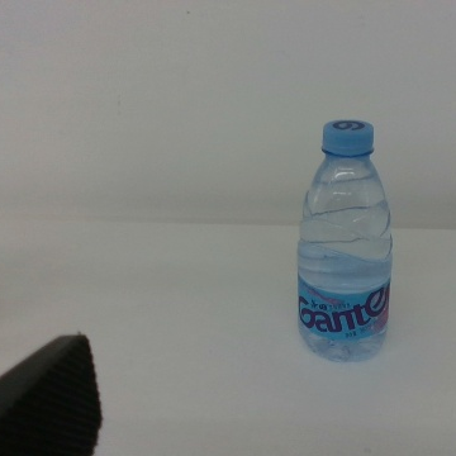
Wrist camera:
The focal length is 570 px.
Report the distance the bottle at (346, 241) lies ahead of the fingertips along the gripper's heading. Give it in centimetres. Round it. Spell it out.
twenty-two centimetres
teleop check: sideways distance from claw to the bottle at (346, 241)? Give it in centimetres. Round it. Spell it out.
right by three centimetres
